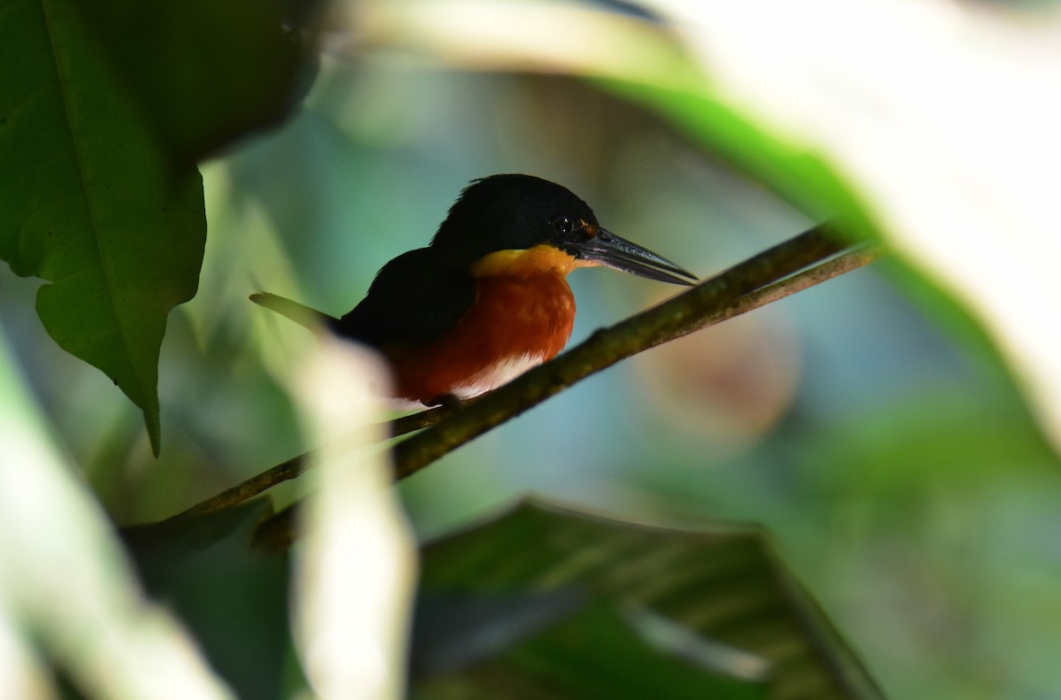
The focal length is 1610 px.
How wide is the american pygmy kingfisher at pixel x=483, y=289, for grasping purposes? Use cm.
4.0 centimeters.
